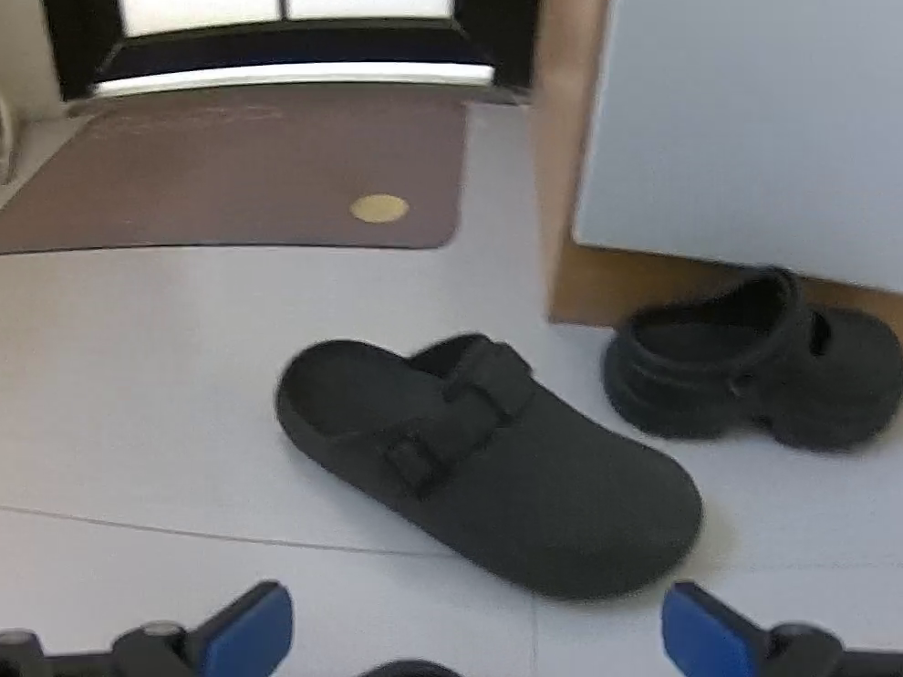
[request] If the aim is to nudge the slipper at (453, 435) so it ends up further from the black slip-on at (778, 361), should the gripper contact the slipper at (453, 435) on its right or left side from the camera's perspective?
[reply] right
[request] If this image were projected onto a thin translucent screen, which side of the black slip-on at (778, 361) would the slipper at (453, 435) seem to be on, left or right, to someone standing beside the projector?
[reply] left
